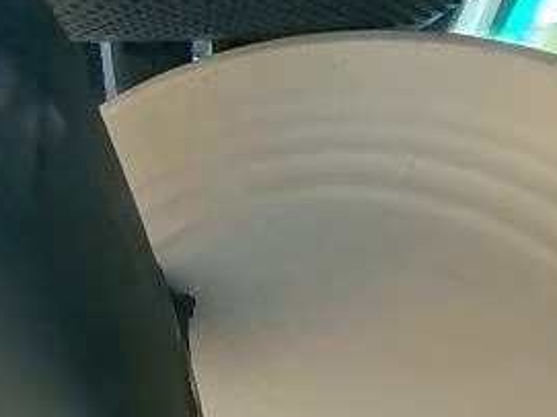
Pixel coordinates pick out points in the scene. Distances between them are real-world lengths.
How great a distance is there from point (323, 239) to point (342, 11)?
0.173 feet

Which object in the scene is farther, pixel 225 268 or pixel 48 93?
pixel 225 268

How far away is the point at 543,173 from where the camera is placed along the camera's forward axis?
127 mm

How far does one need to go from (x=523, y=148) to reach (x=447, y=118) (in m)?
0.015

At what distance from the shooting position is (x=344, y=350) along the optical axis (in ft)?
0.484

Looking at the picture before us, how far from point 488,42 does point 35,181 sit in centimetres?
9.1

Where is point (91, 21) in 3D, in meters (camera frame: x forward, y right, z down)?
(0.094, -0.028, -0.028)

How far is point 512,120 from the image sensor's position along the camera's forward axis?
0.124 metres

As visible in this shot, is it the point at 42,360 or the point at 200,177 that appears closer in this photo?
the point at 42,360

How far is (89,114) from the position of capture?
0.240 feet

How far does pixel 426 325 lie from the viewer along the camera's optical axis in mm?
146

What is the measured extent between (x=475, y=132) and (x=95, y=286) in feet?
0.282

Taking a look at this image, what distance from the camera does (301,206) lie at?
5.70 inches

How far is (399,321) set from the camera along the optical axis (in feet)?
0.480

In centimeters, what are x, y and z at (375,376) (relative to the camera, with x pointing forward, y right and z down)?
(14.7, 2.2, 4.0)

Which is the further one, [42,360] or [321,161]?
[321,161]

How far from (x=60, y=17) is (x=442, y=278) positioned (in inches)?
3.86

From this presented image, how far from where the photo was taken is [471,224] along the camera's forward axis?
0.457 ft

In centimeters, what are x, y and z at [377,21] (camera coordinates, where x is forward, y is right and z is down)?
(12.1, 1.7, -3.3)

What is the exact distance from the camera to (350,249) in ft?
0.480

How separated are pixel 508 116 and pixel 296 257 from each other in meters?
0.052
